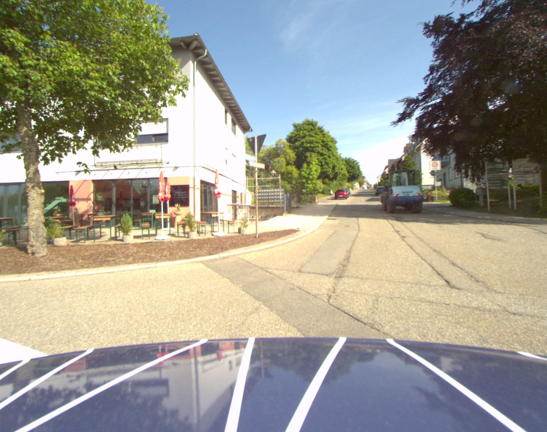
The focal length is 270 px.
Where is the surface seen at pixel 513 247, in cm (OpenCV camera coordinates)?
(613, 79, 754)

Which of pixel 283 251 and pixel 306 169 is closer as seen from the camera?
pixel 283 251

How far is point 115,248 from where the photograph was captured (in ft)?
25.1

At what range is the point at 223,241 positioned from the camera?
348 inches

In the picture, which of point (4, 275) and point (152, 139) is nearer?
point (4, 275)

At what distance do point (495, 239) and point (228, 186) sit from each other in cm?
1479

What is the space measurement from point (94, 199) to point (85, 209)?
0.60 metres

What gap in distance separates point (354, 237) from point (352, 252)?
2.29 meters

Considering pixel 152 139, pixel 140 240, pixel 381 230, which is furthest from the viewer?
pixel 152 139

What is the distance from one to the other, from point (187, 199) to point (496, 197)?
19.0m

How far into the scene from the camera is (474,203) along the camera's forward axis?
17837mm

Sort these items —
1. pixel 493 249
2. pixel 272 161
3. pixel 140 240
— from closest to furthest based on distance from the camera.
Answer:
pixel 493 249 < pixel 140 240 < pixel 272 161

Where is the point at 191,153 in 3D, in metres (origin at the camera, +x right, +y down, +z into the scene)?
(-3.99, -3.00, 12.43)

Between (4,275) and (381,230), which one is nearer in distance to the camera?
(4,275)

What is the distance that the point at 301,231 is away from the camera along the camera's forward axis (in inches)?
400

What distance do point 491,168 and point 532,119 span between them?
4078mm

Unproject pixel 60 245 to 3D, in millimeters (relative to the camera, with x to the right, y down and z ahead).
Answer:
(-6201, 850, 7335)

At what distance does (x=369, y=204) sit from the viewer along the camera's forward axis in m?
23.3

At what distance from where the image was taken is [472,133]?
14.5m

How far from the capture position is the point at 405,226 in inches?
455

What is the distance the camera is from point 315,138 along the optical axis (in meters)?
34.2

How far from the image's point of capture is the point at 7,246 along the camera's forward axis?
771cm

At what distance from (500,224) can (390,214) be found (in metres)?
4.76
